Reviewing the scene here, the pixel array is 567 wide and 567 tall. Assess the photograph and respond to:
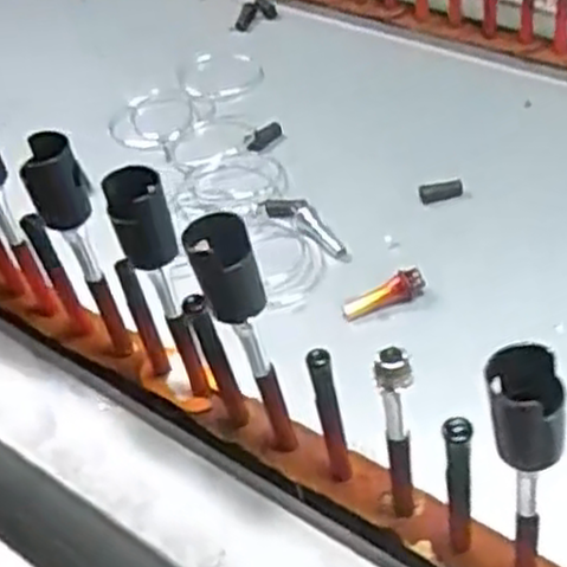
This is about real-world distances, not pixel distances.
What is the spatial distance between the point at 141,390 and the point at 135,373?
1.8 centimetres

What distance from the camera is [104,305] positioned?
84.4 centimetres

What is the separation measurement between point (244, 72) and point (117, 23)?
12.66 inches

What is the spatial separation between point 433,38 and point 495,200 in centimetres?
36.1

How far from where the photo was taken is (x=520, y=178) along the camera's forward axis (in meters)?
0.990

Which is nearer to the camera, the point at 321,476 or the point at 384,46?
the point at 321,476

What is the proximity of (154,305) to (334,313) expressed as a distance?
21.5cm

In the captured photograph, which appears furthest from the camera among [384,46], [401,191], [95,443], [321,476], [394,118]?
[384,46]

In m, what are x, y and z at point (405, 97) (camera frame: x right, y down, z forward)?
(0.157, -0.238, 1.143)

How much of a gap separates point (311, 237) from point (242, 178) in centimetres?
16.6

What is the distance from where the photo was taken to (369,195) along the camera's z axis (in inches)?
39.61

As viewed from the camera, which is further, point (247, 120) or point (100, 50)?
point (100, 50)

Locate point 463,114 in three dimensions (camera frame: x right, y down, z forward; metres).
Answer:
(0.222, -0.209, 1.093)

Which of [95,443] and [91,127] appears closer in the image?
[95,443]

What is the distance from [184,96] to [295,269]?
0.419 metres

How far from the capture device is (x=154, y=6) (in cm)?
147.4

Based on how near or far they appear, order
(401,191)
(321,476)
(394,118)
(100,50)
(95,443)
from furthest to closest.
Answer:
(100,50) > (394,118) > (401,191) > (95,443) > (321,476)

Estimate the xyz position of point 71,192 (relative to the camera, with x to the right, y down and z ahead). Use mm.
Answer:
(-164, -71, 721)

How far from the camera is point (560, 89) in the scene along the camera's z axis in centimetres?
109.3

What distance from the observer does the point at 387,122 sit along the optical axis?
111.0cm

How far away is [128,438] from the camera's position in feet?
2.658

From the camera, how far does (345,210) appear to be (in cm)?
99.5

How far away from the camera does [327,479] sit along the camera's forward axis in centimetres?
71.5
